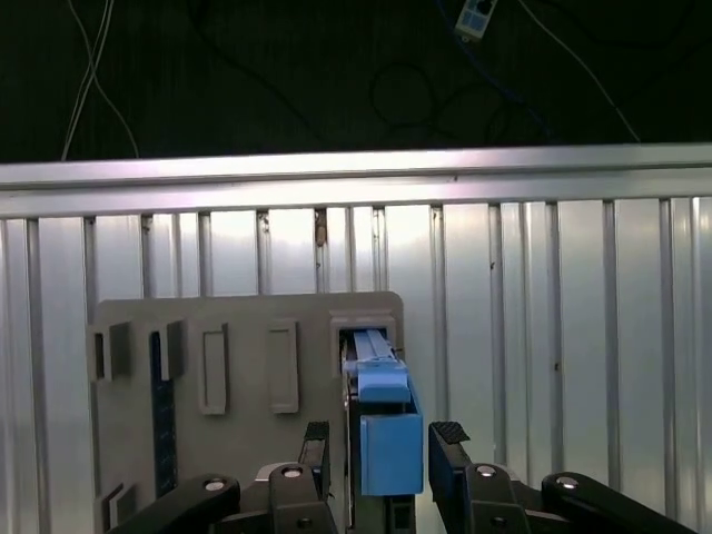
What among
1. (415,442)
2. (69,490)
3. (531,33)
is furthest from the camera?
(531,33)

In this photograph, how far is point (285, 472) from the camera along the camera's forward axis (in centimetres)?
11.4

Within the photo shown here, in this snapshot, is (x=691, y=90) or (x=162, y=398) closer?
(x=162, y=398)

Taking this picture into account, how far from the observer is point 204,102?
3.726 ft

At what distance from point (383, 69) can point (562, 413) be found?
3.382 ft

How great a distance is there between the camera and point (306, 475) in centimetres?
11.0

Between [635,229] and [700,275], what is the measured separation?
5.6 centimetres

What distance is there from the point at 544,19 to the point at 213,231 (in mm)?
1189

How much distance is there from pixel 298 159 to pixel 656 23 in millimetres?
1298

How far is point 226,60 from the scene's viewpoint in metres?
1.131

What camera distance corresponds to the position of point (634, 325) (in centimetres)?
30.4

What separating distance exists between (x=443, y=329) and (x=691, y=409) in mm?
183

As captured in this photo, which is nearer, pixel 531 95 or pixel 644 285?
pixel 644 285

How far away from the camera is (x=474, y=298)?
304 mm

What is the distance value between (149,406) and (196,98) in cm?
103.4

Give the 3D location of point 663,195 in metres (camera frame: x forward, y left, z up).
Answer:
(0.302, -0.215, 0.053)

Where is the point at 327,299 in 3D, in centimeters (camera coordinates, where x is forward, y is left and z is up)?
(29.5, 1.7, -1.9)

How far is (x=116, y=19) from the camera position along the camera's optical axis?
1.133 metres

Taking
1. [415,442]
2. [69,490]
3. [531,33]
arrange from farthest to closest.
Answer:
1. [531,33]
2. [69,490]
3. [415,442]

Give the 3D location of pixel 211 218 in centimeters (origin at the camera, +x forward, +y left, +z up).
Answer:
(30.2, 9.7, 3.7)

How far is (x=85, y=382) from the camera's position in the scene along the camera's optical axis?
0.994 ft

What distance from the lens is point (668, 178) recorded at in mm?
302

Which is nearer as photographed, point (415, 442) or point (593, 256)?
point (415, 442)
